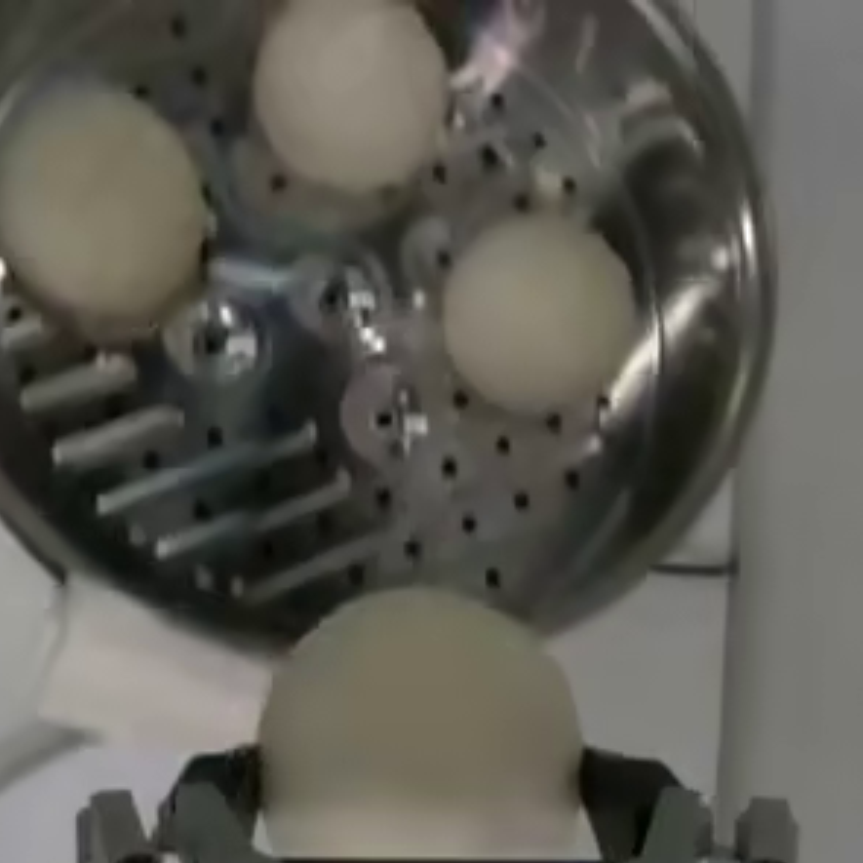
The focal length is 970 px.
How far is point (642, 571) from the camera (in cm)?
30.8
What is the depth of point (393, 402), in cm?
37.5
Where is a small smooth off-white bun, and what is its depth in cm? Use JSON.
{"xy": [95, 197], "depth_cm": 32.5}
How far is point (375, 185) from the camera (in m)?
0.379
